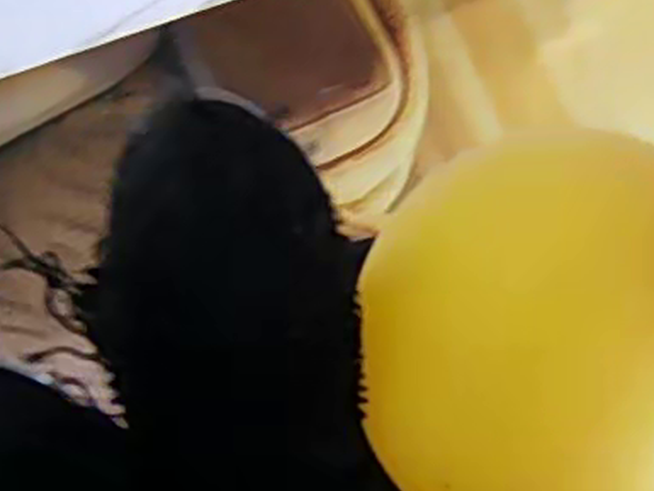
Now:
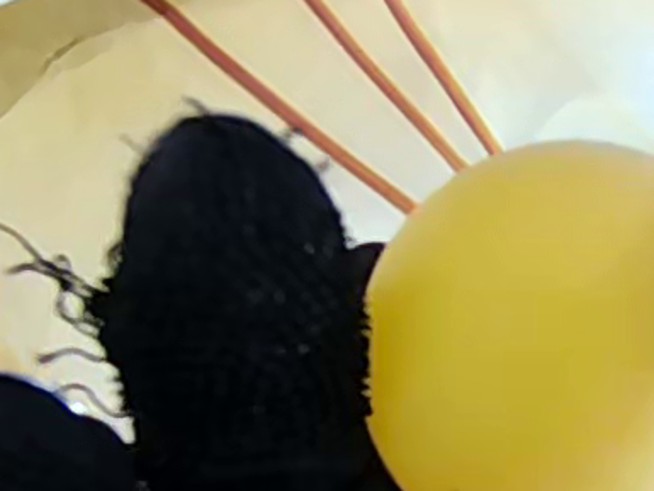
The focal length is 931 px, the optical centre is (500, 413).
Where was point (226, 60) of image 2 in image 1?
out of view
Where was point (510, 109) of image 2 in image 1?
out of view
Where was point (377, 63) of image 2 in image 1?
out of view
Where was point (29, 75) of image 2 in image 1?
out of view
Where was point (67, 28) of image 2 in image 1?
out of view
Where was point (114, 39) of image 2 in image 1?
out of view
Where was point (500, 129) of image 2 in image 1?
out of view
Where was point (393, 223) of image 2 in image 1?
out of view
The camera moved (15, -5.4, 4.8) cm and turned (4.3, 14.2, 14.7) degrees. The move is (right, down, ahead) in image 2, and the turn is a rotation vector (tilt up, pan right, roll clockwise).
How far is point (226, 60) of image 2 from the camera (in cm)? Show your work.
Same point in image 1: out of view, so can't triangulate
Depth by eye: about 56.3 cm
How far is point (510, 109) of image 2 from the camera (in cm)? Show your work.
Same point in image 1: out of view, so can't triangulate
Depth by eye: about 64.1 cm
